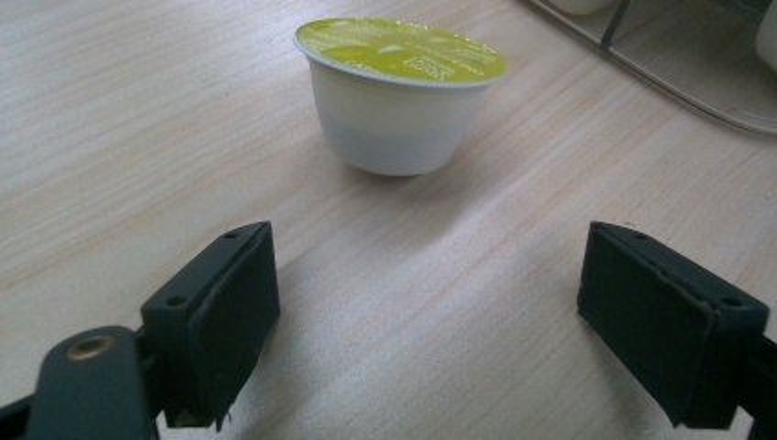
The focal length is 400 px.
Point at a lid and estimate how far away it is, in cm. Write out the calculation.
Position in the image: (383, 50)
Endpoints: (298, 34), (505, 71)
Apparent span = √((505 − 298)² + (71 − 34)²) = 210 px
Actual span ≈ 5.1 cm
Depth = focal length × actual span ÷ apparent span = 400 × 5.1 ÷ 210 = 9.7 cm
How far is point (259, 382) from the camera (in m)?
0.097
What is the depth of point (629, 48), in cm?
15.3
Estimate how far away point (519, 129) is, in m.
0.135
